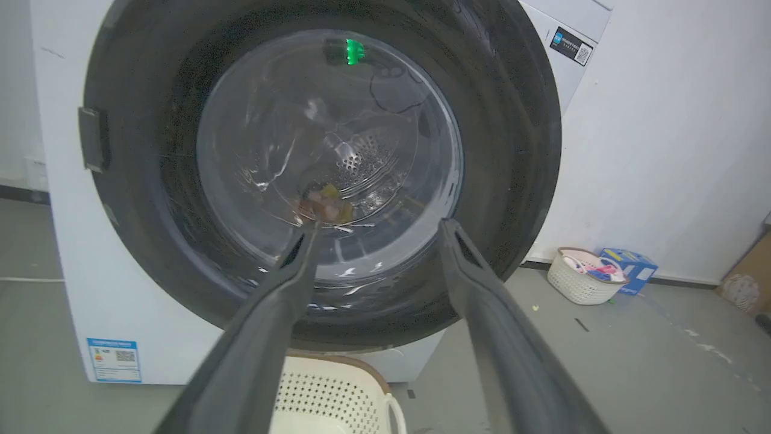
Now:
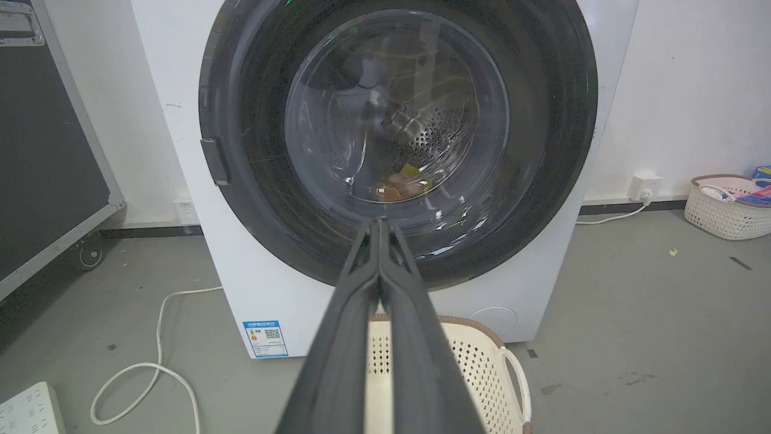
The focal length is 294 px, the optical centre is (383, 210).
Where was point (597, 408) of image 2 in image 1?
out of view
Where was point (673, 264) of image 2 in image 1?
[535, 318]
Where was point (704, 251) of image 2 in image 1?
[559, 309]
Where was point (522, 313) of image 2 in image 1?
[410, 356]
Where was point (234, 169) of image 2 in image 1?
[116, 156]
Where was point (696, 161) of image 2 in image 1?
[565, 234]
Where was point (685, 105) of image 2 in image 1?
[567, 187]
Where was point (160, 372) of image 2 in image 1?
out of view
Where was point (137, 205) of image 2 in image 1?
out of view
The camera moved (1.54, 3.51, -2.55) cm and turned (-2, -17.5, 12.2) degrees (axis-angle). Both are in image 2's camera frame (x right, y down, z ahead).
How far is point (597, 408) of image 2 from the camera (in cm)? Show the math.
Match in image 1: out of view, so can't triangulate
Estimated depth: about 52.5 cm
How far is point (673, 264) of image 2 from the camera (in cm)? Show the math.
Match in image 1: (535, 318)
Lens distortion: too large to triangulate
Estimated depth: about 84.9 cm
